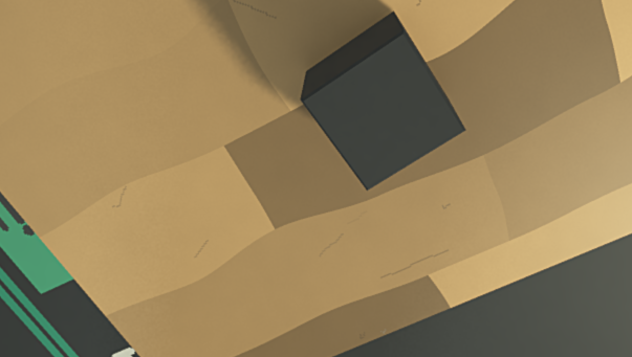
**Question:** Depth comparison between the block located at 379,103 and the spot at pixel 11,266: which is farther?
**Answer:** The spot at pixel 11,266.

**Question:** How far off is the spot at pixel 171,150 from whoever took this picture? A rough figure will do.
**Answer:** 0.24 meters.

**Question:** Checking: how far is the spot at pixel 214,92 from my camera right now? A rough figure will do.
**Answer:** 0.23 meters.

**Question:** At what distance from the camera does the spot at pixel 466,76 appear? A rough figure will do.
**Answer:** 0.22 meters.

